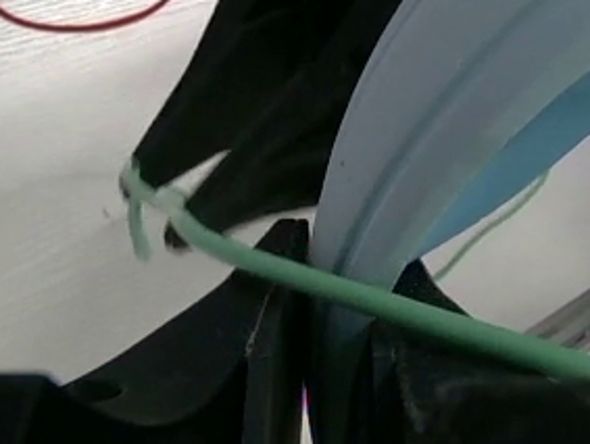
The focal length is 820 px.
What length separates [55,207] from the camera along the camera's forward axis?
45.0 centimetres

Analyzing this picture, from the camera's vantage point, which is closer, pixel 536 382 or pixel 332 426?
pixel 536 382

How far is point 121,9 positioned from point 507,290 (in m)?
0.315

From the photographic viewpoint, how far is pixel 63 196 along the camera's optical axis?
45.2 centimetres

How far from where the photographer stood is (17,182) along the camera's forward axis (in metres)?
0.443

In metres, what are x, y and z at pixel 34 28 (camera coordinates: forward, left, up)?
(0.449, 0.141, 0.106)

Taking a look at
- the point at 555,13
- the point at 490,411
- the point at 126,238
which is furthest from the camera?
the point at 126,238

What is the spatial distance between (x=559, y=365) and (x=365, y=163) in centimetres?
3.4

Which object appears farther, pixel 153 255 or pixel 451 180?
pixel 153 255

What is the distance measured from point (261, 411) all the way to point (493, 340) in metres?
0.025

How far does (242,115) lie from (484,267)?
334 millimetres

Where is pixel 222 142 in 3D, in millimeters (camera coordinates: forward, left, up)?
(269, 23, 26)

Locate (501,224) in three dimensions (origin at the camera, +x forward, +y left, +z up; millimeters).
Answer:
(566, -146, -1)

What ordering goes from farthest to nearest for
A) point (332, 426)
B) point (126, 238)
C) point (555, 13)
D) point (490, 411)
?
point (126, 238)
point (332, 426)
point (555, 13)
point (490, 411)

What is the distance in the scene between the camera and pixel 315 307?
111mm

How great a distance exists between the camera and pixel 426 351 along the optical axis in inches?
3.47

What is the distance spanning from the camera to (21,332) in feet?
1.446

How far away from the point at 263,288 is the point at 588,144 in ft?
1.802

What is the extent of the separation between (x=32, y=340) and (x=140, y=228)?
0.080 meters

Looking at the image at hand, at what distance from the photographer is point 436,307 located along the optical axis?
10.1 cm

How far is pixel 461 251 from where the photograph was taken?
21.67 inches

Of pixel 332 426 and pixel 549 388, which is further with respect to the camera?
pixel 332 426

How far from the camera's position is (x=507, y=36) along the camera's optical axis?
0.084 m
